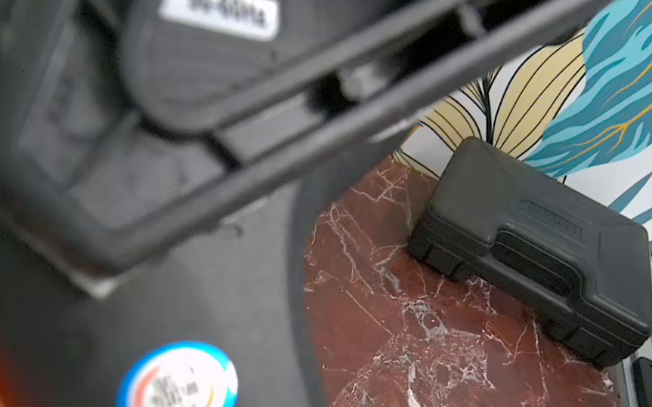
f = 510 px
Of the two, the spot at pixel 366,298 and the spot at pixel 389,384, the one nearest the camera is the spot at pixel 389,384.
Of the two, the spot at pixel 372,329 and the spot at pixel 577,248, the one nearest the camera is the spot at pixel 372,329.
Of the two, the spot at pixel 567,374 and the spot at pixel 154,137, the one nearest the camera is the spot at pixel 154,137.
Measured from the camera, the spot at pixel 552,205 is sixty centimetres away.
